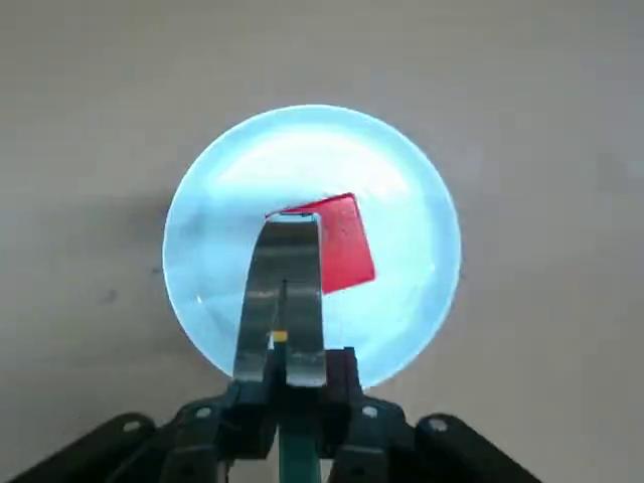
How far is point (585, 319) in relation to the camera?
0.949ft

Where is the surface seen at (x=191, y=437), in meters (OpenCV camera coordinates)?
(-0.032, 0.045, 0.091)

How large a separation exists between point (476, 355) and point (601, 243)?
0.407 feet

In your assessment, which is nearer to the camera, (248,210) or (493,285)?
(248,210)

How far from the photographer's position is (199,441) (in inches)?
3.53

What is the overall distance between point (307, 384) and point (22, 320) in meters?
0.236

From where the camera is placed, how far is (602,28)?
26.8 centimetres

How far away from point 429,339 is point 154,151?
21.7 cm

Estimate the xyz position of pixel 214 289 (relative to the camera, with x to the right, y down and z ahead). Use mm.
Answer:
(-73, 29, 256)

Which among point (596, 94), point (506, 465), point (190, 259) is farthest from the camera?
point (596, 94)

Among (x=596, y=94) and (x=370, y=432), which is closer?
(x=370, y=432)

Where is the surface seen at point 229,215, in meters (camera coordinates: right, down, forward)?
(-0.062, -0.019, 0.253)

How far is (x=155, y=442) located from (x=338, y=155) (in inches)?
7.91

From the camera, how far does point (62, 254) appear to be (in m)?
0.249

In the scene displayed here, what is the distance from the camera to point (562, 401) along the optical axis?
29.5 centimetres

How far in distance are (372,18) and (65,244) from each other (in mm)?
246

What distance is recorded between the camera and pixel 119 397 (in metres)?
0.262

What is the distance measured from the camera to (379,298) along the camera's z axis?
27.1 cm

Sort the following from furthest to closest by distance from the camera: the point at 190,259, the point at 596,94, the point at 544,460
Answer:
the point at 544,460 → the point at 596,94 → the point at 190,259

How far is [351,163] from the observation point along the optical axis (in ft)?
0.846

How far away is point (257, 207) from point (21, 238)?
5.92 inches

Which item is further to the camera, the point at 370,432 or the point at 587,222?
the point at 587,222

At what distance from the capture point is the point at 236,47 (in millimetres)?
246
